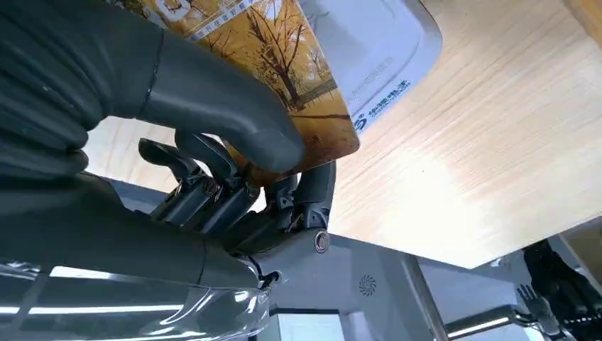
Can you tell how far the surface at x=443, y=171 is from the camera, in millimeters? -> It's 273 millimeters away.
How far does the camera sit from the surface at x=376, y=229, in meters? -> About 0.33 meters from the camera.
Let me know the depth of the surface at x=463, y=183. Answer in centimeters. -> Roughly 30 centimeters.
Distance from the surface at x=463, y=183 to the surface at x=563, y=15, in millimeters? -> Close to 161 millimeters.
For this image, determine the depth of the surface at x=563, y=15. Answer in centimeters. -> Roughly 17 centimeters.
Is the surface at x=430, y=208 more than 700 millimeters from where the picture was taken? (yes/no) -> no
